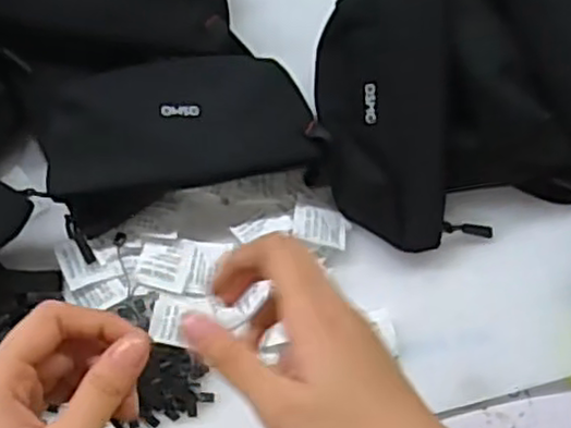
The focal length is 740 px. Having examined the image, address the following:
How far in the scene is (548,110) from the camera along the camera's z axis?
511 millimetres

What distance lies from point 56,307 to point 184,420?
239 mm

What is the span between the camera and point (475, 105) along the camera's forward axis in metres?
0.52

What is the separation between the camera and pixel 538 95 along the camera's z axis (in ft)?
1.69

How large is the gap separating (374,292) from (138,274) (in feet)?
0.58

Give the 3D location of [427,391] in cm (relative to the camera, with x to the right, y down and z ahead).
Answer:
(10.4, 13.1, 53.2)

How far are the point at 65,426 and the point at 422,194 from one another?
0.32 m

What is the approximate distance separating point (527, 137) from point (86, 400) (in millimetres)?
353

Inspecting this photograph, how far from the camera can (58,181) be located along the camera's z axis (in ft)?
1.76

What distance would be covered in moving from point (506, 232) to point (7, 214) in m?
0.36

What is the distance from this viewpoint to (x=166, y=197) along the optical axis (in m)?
0.57

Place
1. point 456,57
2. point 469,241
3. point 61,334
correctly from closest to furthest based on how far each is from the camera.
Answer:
point 61,334 < point 456,57 < point 469,241

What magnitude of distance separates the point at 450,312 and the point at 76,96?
30.8 centimetres

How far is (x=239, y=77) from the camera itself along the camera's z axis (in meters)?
0.54

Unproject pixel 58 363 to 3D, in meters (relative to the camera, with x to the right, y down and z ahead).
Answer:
(-0.099, 0.066, 0.321)

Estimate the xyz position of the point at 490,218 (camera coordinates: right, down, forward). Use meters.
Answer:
(0.156, 0.005, 0.569)

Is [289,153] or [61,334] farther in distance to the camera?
[289,153]

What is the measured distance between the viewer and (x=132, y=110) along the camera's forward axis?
0.53 metres

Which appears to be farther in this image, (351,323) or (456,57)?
(456,57)

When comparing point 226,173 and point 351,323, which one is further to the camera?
point 226,173

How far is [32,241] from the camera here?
559mm

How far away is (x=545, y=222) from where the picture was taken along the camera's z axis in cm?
56.1

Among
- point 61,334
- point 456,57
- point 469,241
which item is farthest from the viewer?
point 469,241
